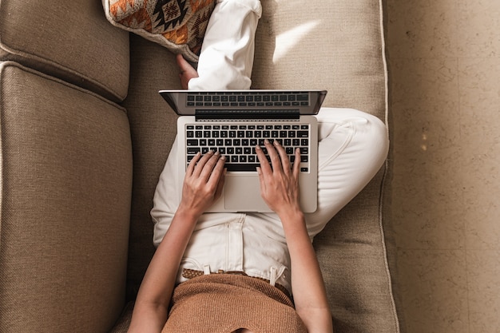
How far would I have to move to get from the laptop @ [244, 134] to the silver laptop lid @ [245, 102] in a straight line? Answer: Somewhere around 0.08 m.
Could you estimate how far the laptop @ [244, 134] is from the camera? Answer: 1.38 m, roughly.
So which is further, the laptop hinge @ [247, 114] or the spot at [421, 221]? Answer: The spot at [421, 221], I'd say.
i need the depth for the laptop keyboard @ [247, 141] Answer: Maybe 1.39 m.
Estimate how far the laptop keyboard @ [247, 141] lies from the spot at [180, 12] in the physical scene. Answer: ~0.31 m
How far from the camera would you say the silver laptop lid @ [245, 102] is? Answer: It's 1.34 m away.
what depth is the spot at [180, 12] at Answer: Looks like 1.38 m.
